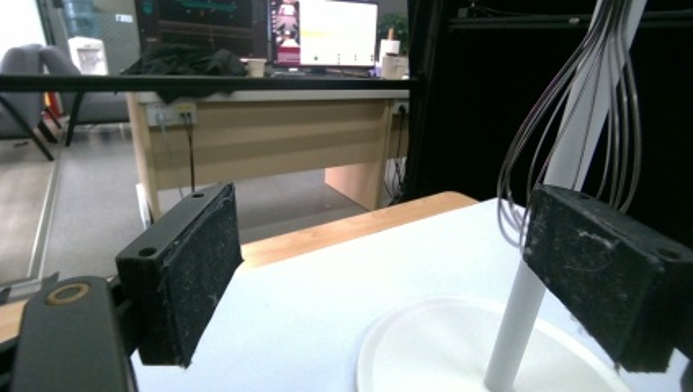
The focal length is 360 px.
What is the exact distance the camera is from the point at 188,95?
4.487 ft

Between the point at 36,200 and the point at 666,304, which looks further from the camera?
the point at 36,200

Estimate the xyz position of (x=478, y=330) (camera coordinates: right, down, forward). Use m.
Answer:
(0.118, 0.121, 0.317)

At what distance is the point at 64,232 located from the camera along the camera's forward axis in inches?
72.63

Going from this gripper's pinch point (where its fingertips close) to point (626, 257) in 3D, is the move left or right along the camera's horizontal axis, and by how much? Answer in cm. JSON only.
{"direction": "right", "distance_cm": 4.5}

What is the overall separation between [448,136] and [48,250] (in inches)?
76.90

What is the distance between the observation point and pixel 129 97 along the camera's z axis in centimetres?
142.0

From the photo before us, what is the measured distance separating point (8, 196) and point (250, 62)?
71.94 inches

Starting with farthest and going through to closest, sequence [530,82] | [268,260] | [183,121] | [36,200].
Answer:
[36,200] → [183,121] → [530,82] → [268,260]

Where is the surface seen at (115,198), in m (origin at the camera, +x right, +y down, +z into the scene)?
(-1.478, 0.013, 2.252)

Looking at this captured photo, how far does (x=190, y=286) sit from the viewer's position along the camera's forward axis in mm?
76

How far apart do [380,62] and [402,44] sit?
0.809ft

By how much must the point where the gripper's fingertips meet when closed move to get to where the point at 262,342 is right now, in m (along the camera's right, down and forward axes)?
(-0.082, 0.122, 0.189)

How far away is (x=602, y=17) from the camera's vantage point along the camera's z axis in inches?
6.18

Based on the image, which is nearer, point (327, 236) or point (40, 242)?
point (327, 236)

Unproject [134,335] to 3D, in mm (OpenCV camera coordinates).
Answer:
(-41, 27, 68)

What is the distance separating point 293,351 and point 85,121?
399.5 centimetres

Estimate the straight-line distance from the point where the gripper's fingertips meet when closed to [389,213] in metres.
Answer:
0.50

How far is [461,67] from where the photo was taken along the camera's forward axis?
1449 mm

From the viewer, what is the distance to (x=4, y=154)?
9.416ft

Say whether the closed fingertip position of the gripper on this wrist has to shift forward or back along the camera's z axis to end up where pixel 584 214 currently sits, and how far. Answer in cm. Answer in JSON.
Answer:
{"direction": "back", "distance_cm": 3.0}

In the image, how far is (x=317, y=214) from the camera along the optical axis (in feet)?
6.91

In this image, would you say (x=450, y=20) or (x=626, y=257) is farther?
(x=450, y=20)

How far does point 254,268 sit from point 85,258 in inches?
66.71

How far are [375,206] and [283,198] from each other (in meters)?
0.60

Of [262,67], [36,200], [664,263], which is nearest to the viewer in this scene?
[664,263]

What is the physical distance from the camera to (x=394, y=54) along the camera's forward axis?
2093 mm
